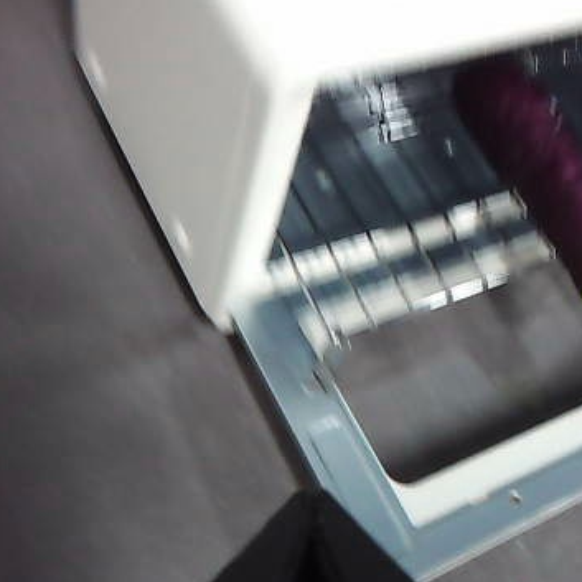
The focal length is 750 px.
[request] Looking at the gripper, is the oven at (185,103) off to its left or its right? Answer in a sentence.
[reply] For the oven at (185,103), it's left.
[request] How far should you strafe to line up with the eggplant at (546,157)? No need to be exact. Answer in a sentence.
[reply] My estimate is 116 millimetres to the right.
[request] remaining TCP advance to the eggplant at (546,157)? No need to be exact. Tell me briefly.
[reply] About 280 millimetres.
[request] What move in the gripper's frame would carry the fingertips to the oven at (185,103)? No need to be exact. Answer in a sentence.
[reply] Go 53 millimetres to the left, 64 millimetres up and 225 millimetres forward.
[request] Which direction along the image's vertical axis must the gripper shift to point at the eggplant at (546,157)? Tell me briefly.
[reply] Direction: up.
